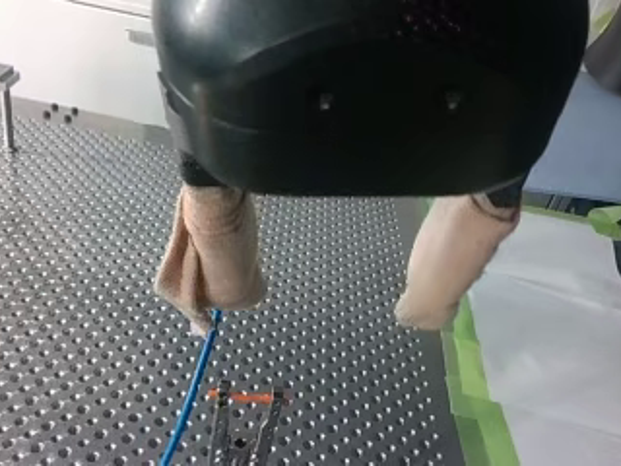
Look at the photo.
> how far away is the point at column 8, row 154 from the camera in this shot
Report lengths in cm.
74.7 centimeters
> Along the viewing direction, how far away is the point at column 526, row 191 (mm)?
945 millimeters
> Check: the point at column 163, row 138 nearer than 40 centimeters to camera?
No
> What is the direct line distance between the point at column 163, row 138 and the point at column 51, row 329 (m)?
0.418 meters
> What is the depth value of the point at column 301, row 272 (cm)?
66.7 centimeters
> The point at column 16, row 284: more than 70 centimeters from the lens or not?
No
